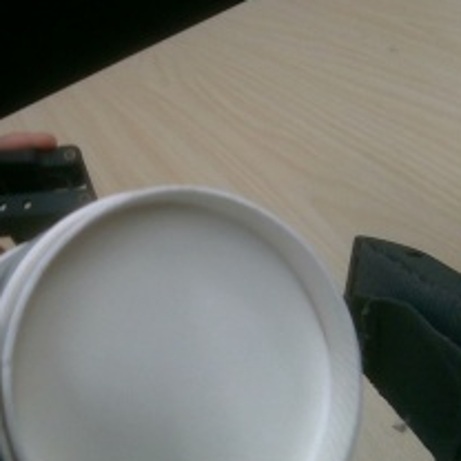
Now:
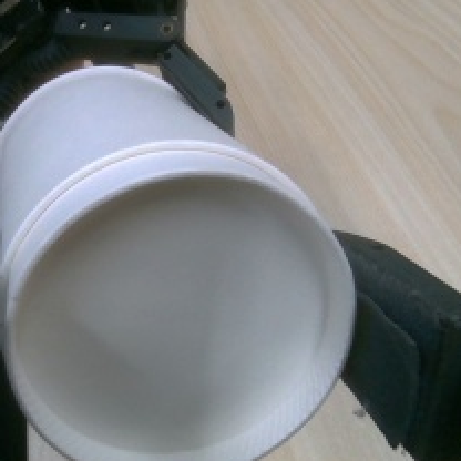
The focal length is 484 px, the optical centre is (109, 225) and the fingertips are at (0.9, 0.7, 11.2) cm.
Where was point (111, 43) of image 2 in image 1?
[36, 218]
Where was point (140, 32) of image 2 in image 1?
[61, 204]
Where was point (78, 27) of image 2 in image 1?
out of view
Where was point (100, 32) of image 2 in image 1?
[22, 210]
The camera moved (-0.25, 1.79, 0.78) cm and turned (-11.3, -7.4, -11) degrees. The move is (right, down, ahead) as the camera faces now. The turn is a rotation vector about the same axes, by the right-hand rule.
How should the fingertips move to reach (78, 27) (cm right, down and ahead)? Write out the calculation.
In image 1: out of view, so can't triangulate
Depth by eye ≈ 17.7 cm
Right of the camera = (x - centre x) * depth / focal length = (78 - 109) * 17.7 / 484 = -1.1 cm
Down from the camera = (y - centre y) * depth / focal length = (27 - 225) * 17.7 / 484 = -7.2 cm
Offset = (right, down, depth) - fingertips = (-1.1, -7.2, 17.7) - (0.9, 0.7, 11.2) = (-2.0, -7.9, 6.5) cm
Is that point where the fingertips would close? no
